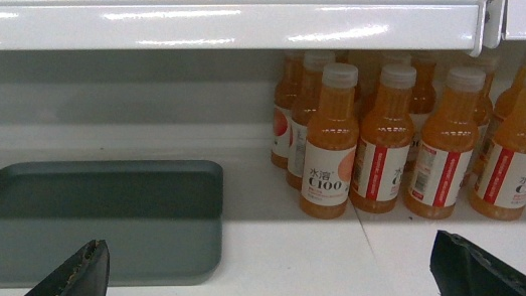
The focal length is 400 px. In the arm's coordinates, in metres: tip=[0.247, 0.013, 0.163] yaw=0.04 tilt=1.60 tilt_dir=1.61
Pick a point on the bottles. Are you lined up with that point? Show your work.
Bottles: pixel (386, 147)
Where the gripper would land, going straight down: below the image
Gap right in the image ≈ 0.174 m
Gap up in the image ≈ 0.365 m
Image right, in the arm's axes = (cos(yaw), sin(yaw)) = (cos(0.04), sin(0.04)) = (0.999, 0.040)
Image up, in the arm's axes = (-sin(yaw), cos(yaw)) = (-0.040, 0.999)
Move = gap right × image right + gap up × image up = 0.174 × (0.999, 0.040) + 0.365 × (-0.040, 0.999) = (0.159, 0.372) m
Goal = tip + move = (0.247, 0.013) + (0.159, 0.372) = (0.406, 0.385) m
Distance to move = √(0.159² + 0.372²) = 0.405 m
Lined up (within 0.02 m)? 0.405 ≥ 0.02, so no
